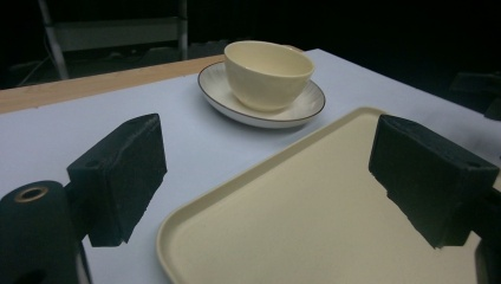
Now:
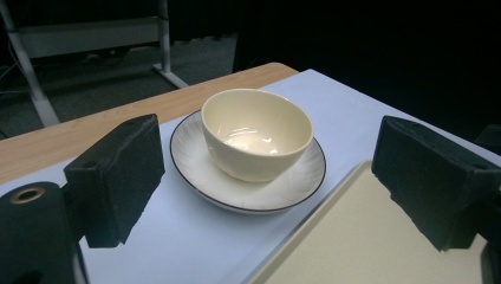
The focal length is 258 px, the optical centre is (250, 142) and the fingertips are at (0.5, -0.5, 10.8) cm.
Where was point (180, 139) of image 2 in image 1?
[205, 80]
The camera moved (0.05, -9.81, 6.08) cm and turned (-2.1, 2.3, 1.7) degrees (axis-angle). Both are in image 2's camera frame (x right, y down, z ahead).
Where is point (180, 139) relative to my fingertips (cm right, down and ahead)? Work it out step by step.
Same point in image 1: (205, 80)
Lens distortion: small
Without the rotation = (205, 80) rotated by (2.1, -2.3, -1.7) degrees = (192, 71)
Shift in y = 71 - 139 = -68 px
Pixels from centre = 71 - 142 = -71 px
Depth = (focal length * move down - pixels from centre * move ahead) / shift = (258 * (-9.81) - (-71) * 6.08) / (-68) = (-2530.98 - (-431.68)) / (-68) = -2099.3 / (-68) = 30.9 cm
Right of the camera = (x - centre x) * depth / focal length = (180 - 250) * 30.9 / 258 = -8.4 cm
Down from the camera = (y - centre y) * depth / focal length = (139 - 142) * 30.9 / 258 = -0.4 cm
From the fingertips = (right, down, depth) - fingertips = (-8.4, -0.4, 30.9) - (0.5, -0.5, 10.8) = (-8.9, 0.1, 20.1) cm
Would closing now pinch that exact spot? no
